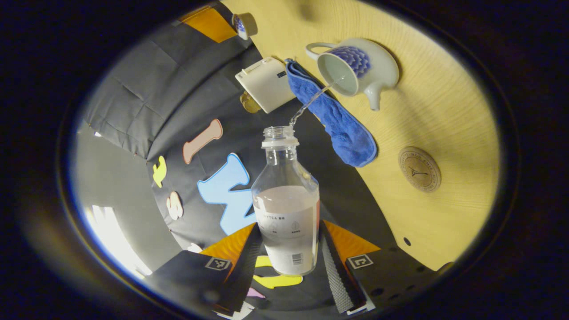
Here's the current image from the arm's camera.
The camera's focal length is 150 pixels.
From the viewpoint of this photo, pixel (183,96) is 492 mm away.
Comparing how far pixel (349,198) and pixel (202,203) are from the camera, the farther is pixel (202,203).
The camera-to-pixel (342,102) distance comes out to 272 mm.
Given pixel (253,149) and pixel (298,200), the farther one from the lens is pixel (253,149).
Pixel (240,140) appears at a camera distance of 591 mm.
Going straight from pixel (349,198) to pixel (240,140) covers 539 mm.
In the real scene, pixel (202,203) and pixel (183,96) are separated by 649 mm, point to point.
